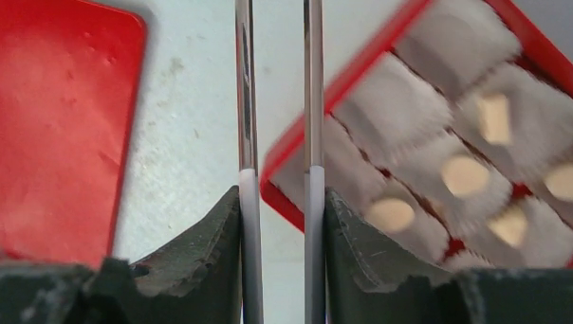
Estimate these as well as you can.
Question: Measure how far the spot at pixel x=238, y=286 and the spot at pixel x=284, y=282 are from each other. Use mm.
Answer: 277 mm.

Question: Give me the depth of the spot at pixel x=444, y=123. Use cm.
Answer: 30.8 cm.

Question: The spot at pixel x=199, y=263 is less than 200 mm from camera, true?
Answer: Yep.

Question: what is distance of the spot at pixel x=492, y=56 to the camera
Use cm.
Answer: 30.2 cm.

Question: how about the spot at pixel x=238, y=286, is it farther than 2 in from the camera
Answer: Yep.

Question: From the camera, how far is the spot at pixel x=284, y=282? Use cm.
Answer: 37.7 cm.

